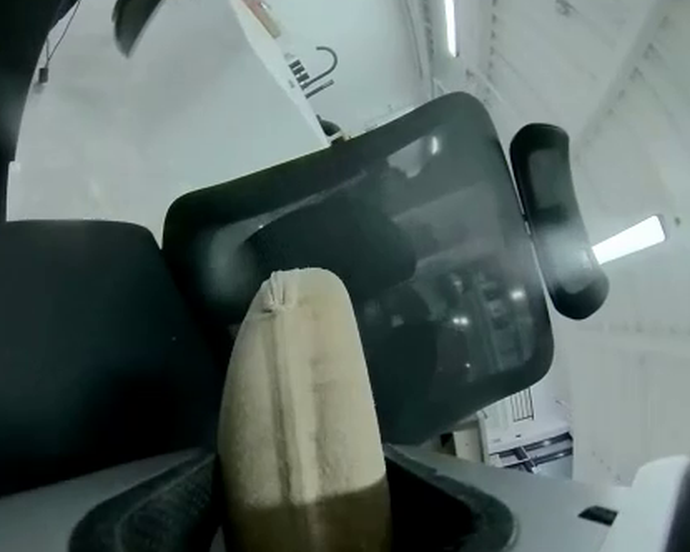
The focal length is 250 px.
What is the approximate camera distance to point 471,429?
44.6 cm

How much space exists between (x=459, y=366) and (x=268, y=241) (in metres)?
0.352

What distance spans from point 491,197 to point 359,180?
0.242 m

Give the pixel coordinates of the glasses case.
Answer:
[301, 446]

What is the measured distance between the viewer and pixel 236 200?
0.280 m

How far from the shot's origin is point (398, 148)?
363 mm

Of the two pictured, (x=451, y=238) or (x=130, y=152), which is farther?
(x=130, y=152)

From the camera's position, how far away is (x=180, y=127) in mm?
767

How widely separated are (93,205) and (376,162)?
85.2 centimetres

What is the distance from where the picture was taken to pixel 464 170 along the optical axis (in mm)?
401

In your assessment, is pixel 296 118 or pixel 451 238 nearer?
pixel 451 238

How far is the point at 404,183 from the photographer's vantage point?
14.35 inches

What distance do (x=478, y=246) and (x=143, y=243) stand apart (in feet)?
1.572

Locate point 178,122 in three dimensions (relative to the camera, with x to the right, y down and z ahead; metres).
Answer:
(-0.566, -0.592, 0.749)

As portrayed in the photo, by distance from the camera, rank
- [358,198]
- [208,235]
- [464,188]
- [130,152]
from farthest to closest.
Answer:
1. [130,152]
2. [464,188]
3. [358,198]
4. [208,235]

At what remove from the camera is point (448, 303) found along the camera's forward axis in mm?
384

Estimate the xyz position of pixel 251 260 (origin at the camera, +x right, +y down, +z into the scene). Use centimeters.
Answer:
(-11.1, -2.2, 29.3)

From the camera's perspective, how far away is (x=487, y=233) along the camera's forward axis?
16.26 inches
